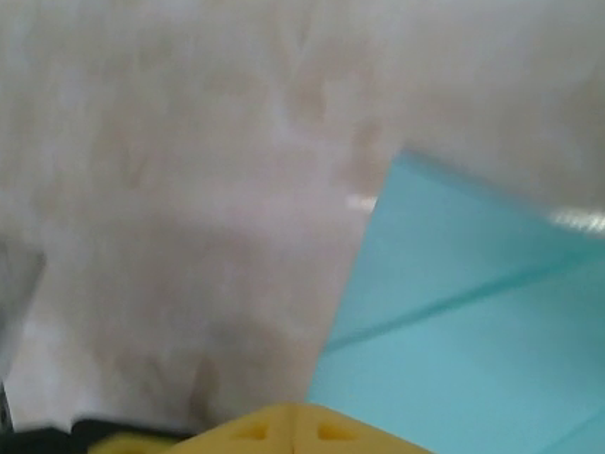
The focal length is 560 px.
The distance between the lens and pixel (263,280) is 165 millimetres.
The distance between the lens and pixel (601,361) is 112 millimetres.
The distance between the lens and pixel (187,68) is 180 millimetres.
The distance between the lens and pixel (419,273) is 135 millimetres.
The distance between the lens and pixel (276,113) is 159 millimetres.
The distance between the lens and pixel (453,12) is 126 millimetres.
